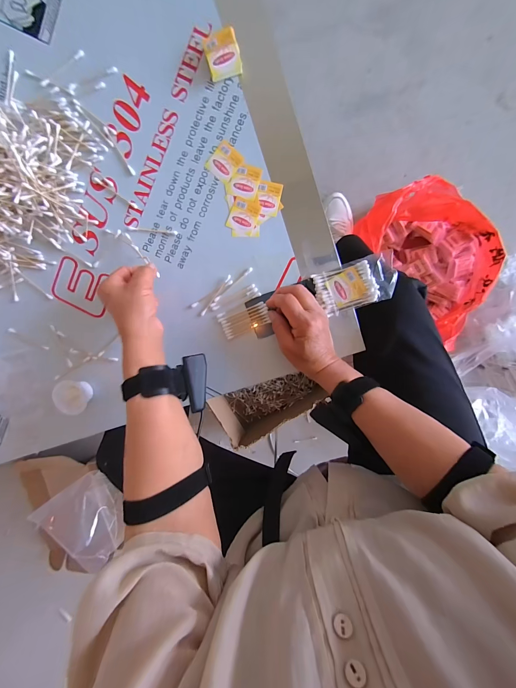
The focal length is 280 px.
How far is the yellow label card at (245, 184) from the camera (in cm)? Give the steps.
Opposite edges: (225, 184), (259, 184)
Physical span ≈ 4.8 cm
Span in pixels = 259 - 225 = 34 px
Depth = focal length × physical span / span in pixels = 280 × 4.8 / 34 = 39.5 cm
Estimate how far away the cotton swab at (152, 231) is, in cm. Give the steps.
Opposite edges: (128, 229), (178, 234)
Physical span ≈ 7.3 cm
Span in pixels = √((178 - 128)² + (234 - 229)²) = 50 px
Depth = focal length × physical span / span in pixels = 280 × 7.3 / 50 = 40.9 cm
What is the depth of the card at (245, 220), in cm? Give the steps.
Opposite edges: (240, 199), (240, 237)
Physical span ≈ 5.3 cm
Span in pixels = 237 - 199 = 38 px
Depth = focal length × physical span / span in pixels = 280 × 5.3 / 38 = 39.1 cm
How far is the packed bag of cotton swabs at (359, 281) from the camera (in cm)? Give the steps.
Opposite edges: (314, 296), (397, 271)
Physical span ≈ 12.0 cm
Span in pixels = √((397 - 314)² + (296 - 271)²) = 87 px
Depth = focal length × physical span / span in pixels = 280 × 12.0 / 87 = 38.6 cm
